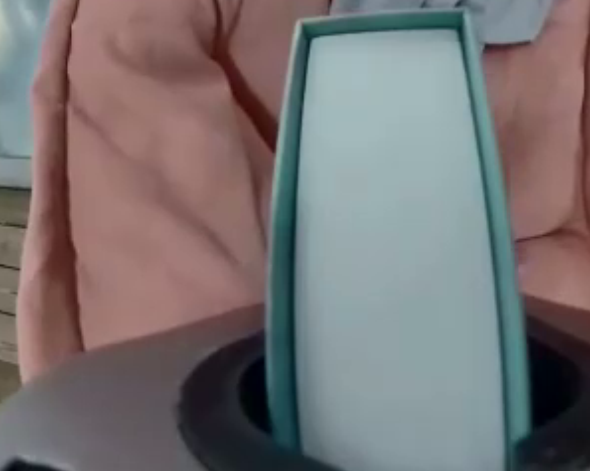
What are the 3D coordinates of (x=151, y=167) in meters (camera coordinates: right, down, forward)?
(-0.064, -0.026, 0.135)

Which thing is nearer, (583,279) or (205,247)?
(205,247)

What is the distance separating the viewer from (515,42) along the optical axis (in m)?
0.214

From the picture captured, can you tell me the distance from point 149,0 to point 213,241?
11.5 centimetres

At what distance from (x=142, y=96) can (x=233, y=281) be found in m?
0.094

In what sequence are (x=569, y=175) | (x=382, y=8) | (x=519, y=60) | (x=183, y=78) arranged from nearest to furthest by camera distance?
(x=183, y=78), (x=382, y=8), (x=519, y=60), (x=569, y=175)

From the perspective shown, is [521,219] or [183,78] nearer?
[183,78]

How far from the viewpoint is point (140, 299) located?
138mm

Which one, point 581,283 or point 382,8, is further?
point 581,283

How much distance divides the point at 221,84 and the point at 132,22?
0.053m

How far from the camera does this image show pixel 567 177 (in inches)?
10.92

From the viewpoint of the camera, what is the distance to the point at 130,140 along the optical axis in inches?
5.09

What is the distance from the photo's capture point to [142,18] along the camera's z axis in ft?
0.380

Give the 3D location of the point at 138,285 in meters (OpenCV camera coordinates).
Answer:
(-0.068, 0.024, 0.137)

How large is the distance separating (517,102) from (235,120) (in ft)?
1.018

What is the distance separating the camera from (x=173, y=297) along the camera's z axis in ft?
0.469

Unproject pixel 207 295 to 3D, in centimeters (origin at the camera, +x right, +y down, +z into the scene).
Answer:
(-4.0, 2.8, 15.0)

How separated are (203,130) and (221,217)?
4.2 centimetres

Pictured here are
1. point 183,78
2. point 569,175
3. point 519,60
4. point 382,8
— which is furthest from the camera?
point 569,175

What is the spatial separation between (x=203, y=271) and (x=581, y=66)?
17.56 inches

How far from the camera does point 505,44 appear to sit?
220mm

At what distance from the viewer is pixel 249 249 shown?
15.9 centimetres

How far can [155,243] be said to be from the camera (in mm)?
138
